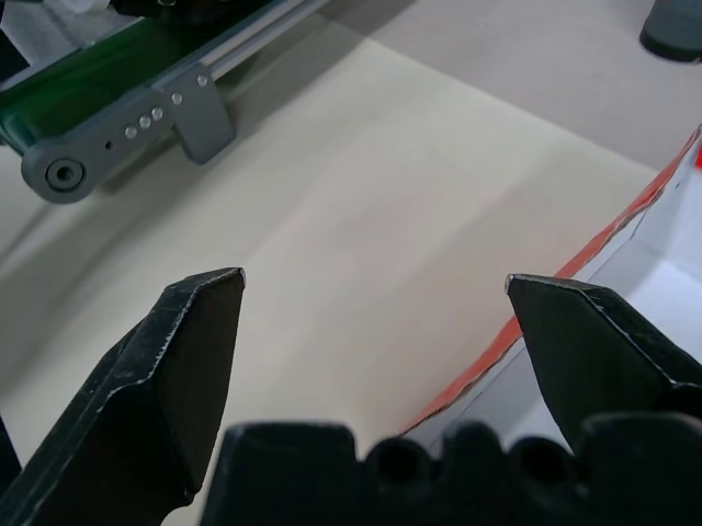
1. I want to know how far the spot at (x=674, y=242) is from the camera. (in centimeters) Roughly is fine.
20 cm
2. How far into the scene is the spot at (x=619, y=423), counting from the camera in centimeters? Roughly is fine.
5 cm
3. How far away does the spot at (x=191, y=21) sit from the point where this was shot in centimeters? Roughly is fine.
29 cm
4. camera to the spot at (x=422, y=93) longer than camera to the spot at (x=432, y=167)?
yes
5. Determine whether the spot at (x=332, y=47) is positioned at a distance of less than 20 cm from the camera.
no
6. Need depth of the spot at (x=675, y=19) from the camera. (in centimeters) Roughly is fine.
28 cm
